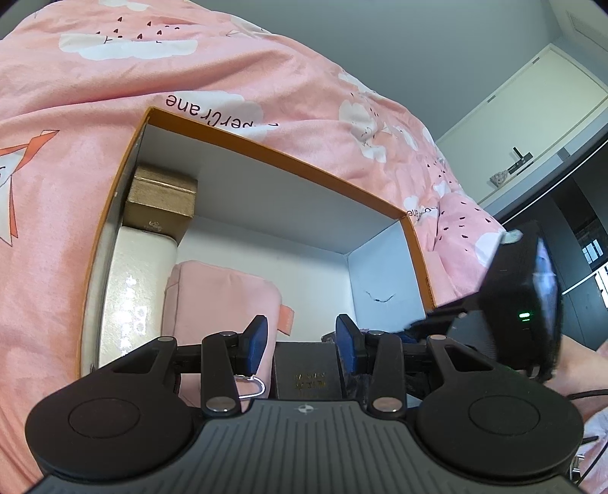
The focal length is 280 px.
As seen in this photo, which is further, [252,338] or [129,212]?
[129,212]

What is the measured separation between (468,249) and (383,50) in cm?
180.4

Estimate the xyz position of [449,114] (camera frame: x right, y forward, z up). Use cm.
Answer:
(128.7, 208.4, 125.5)

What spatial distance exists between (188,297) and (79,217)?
4.99 inches

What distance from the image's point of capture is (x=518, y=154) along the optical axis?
165.8 cm

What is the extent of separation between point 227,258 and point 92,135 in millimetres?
206

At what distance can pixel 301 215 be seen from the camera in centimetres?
30.9

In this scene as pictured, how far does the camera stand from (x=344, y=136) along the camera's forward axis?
0.463m

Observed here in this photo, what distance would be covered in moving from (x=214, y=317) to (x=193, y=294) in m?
0.022

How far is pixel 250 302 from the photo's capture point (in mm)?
214

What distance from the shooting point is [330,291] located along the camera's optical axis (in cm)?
35.3

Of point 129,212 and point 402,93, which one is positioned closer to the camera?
point 129,212

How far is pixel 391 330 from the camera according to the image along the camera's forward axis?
314 millimetres

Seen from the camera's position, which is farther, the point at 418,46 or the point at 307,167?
the point at 418,46

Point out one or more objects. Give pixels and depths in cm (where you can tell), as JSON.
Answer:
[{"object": "pink duvet", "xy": [76, 95]}, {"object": "pouch", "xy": [220, 300], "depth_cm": 20.2}, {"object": "dark grey box", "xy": [306, 365], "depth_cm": 24.5}, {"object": "white cupboard", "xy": [532, 125], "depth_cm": 154.8}]

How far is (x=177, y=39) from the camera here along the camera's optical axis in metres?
0.348

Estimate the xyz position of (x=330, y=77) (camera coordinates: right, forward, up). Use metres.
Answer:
(0.049, 0.486, 0.353)

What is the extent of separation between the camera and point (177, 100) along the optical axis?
0.292m
